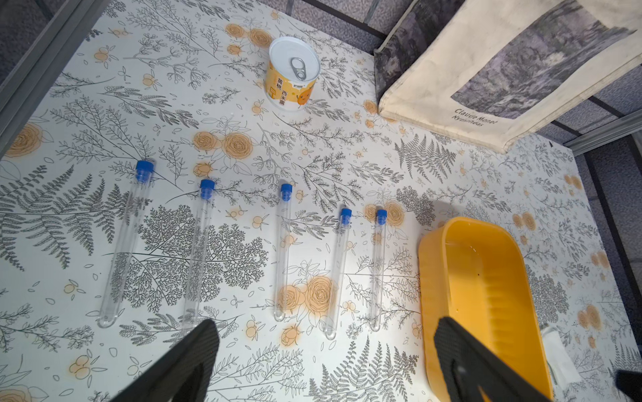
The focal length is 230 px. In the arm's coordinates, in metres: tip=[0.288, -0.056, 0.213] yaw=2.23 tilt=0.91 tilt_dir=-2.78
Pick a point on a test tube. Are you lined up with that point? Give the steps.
Test tube: pixel (139, 191)
Where the gripper would land, going straight down: (265, 308)
Error right in the picture ~ -0.153 m
Error up in the picture ~ 0.116 m
Picture right, in the arm's axes = (cos(yaw), sin(yaw)) = (cos(2.23), sin(2.23)) = (-0.612, 0.790)
Picture up, in the arm's axes = (-sin(yaw), cos(yaw)) = (-0.790, -0.612)
Move = error right * picture right + error up * picture up = -0.153 * (-0.612, 0.790) + 0.116 * (-0.790, -0.612) = (0.002, -0.192) m
Goal = tip + move = (0.288, -0.056) + (0.002, -0.192) = (0.290, -0.248) m
Length of the move = sqrt(0.002**2 + (-0.192)**2) = 0.192 m
Lined up (within 0.02 m)? 0.192 >= 0.02, so no
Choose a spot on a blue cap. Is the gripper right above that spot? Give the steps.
Blue cap: pixel (143, 165)
Where the gripper would land, going straight down: (265, 308)
Error right in the picture ~ -0.151 m
Error up in the picture ~ 0.142 m
Picture right, in the arm's axes = (cos(yaw), sin(yaw)) = (cos(2.23), sin(2.23)) = (-0.612, 0.790)
Picture up, in the arm's axes = (-sin(yaw), cos(yaw)) = (-0.790, -0.612)
Move = error right * picture right + error up * picture up = -0.151 * (-0.612, 0.790) + 0.142 * (-0.790, -0.612) = (-0.020, -0.206) m
Goal = tip + move = (0.288, -0.056) + (-0.020, -0.206) = (0.268, -0.262) m
Length of the move = sqrt((-0.020)**2 + (-0.206)**2) = 0.207 m
Lined up (within 0.02 m)? 0.207 >= 0.02, so no
